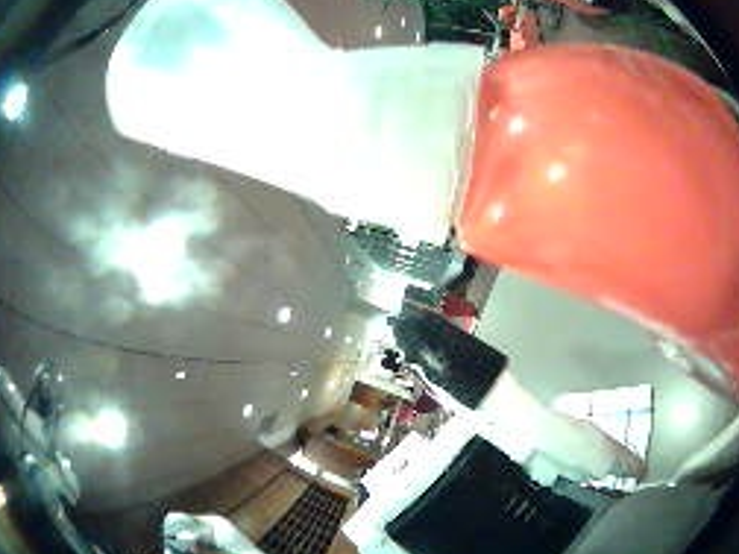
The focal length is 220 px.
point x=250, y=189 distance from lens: 7.8 feet
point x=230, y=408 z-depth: 9.1 feet
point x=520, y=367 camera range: 1.1 feet
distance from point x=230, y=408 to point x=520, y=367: 12.9 feet
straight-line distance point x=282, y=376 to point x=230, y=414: 4.3 feet
